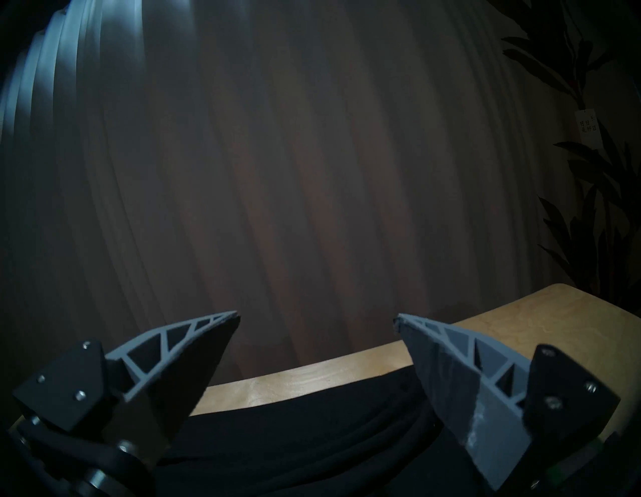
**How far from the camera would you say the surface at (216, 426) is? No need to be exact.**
I'd estimate 0.28 m.

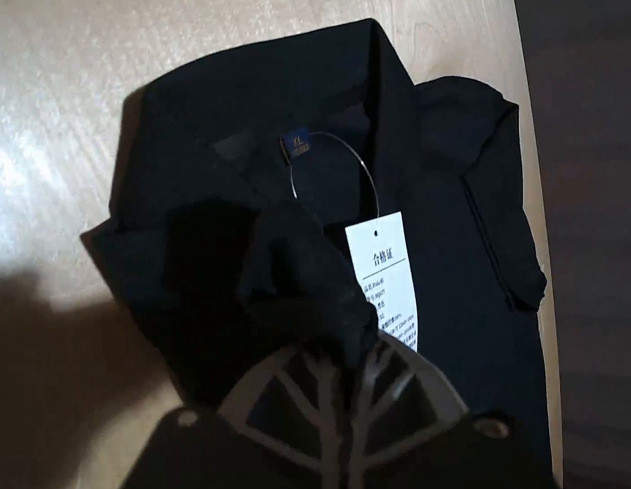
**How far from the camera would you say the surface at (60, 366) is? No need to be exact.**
I'd estimate 0.14 m.

